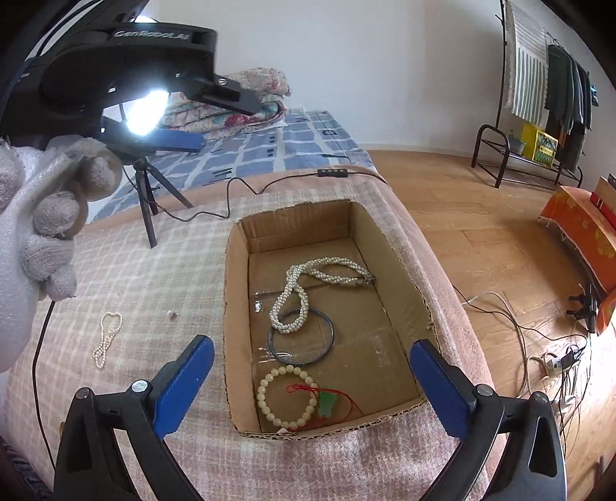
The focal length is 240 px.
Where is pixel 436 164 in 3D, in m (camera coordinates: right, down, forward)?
(0.881, -0.721, 1.377)

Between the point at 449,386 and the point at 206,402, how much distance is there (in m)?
0.230

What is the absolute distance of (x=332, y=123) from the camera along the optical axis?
3.246 ft

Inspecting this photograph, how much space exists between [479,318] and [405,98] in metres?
1.502

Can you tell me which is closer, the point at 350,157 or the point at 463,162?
the point at 350,157

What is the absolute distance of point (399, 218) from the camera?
15.93 inches

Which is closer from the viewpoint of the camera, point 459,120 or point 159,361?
point 159,361

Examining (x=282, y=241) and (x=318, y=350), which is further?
(x=282, y=241)

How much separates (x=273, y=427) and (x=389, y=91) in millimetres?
1797

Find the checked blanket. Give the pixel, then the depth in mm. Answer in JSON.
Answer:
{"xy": [174, 314], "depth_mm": 280}

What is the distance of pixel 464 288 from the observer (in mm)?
670

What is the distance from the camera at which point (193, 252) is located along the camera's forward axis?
1.204ft

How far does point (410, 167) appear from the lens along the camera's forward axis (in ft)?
4.369

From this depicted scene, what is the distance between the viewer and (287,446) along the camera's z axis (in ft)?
0.563

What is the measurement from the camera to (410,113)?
133.0 centimetres

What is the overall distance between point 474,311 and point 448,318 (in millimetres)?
491

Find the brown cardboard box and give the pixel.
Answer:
[327, 428]

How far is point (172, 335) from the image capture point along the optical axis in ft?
0.843

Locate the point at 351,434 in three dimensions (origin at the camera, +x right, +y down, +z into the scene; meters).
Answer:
(0.038, 0.154, 0.178)

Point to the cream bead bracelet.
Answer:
(287, 399)
